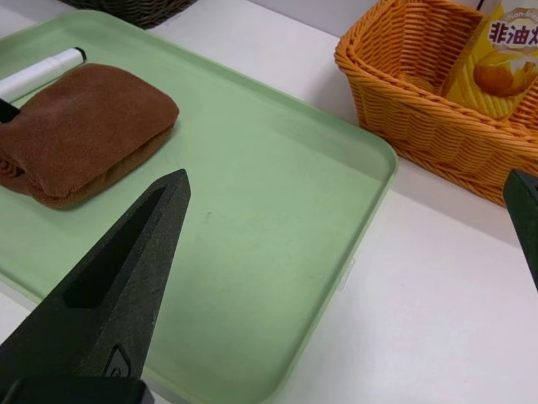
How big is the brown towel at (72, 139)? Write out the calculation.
True size: about 12.7 cm
Opposite edges: (4, 186), (151, 86)
Apparent size = sqrt((151 - 4)^2 + (186 - 86)^2) = 178 px
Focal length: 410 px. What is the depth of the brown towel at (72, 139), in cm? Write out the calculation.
Distance from the camera = focal length * true size / apparent size = 410 * 12.7 / 178 = 29.3 cm
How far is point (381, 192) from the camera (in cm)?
35.2
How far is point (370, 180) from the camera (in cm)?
36.0
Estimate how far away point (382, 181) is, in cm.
36.1
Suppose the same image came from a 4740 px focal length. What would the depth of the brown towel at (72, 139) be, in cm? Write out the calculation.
Distance from the camera = focal length * true size / apparent size = 4740 * 12.7 / 178 = 338.2 cm
